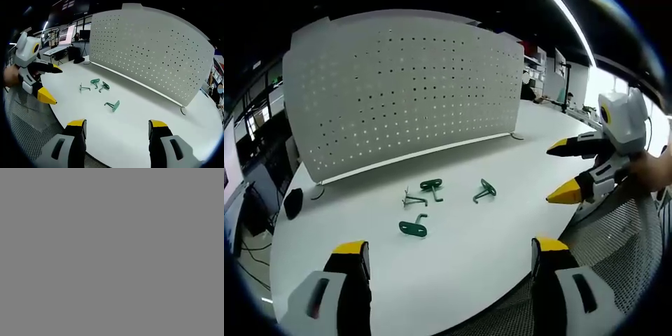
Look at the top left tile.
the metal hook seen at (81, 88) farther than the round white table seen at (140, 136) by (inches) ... 4.9
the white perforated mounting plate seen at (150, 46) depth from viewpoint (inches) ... 10.1
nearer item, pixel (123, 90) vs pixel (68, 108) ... pixel (68, 108)
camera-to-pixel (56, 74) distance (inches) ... 13.7
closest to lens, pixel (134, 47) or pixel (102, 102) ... pixel (102, 102)
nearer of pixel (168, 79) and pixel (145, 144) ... pixel (145, 144)
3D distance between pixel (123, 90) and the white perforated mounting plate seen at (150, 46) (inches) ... 9.1
